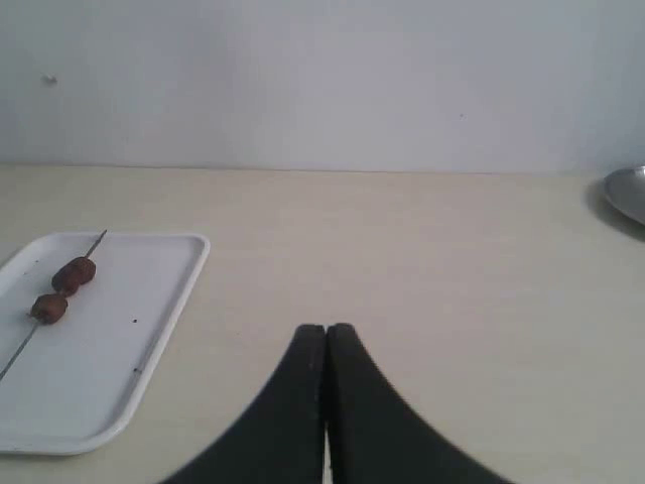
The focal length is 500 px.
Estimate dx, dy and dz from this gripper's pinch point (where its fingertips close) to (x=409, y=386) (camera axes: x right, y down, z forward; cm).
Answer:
(6.2, 8.4, 23.7)

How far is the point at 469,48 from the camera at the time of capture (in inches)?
22.53

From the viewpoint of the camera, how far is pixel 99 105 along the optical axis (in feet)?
2.21

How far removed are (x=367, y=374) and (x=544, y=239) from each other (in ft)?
1.60

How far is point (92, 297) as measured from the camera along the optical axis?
44.7cm

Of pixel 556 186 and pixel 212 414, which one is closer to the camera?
pixel 212 414

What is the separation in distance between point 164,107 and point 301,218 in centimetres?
25.4

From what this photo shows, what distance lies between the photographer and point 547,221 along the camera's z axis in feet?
1.82

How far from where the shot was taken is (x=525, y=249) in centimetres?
50.8

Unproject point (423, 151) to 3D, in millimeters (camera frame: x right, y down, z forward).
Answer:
(135, -92, 652)

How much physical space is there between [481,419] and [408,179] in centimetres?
37.3

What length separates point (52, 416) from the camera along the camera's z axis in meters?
0.34

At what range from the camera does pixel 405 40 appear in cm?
57.6

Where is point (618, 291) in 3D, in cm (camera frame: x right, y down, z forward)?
(26.5, 6.2, 44.6)

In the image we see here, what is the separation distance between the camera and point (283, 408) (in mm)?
79

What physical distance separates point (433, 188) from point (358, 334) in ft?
0.95

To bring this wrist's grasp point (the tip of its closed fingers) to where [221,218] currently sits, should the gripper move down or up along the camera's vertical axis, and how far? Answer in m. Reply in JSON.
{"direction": "up", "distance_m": 0.038}

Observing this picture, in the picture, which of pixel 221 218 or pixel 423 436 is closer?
pixel 423 436

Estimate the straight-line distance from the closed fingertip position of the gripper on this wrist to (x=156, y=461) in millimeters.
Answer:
244

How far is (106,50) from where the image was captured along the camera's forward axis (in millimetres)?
628

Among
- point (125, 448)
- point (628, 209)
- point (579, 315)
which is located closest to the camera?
point (125, 448)

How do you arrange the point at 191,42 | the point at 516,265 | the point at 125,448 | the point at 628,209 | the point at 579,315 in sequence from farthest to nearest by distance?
1. the point at 191,42
2. the point at 628,209
3. the point at 516,265
4. the point at 579,315
5. the point at 125,448

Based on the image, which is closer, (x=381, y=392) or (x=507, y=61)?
(x=381, y=392)

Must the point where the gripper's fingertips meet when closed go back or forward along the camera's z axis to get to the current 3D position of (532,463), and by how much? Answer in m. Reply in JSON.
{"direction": "forward", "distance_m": 0.186}

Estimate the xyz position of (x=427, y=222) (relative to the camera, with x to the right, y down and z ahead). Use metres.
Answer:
(0.120, 0.000, 0.557)

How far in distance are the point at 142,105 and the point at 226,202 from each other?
0.19m

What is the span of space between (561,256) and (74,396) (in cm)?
44.5
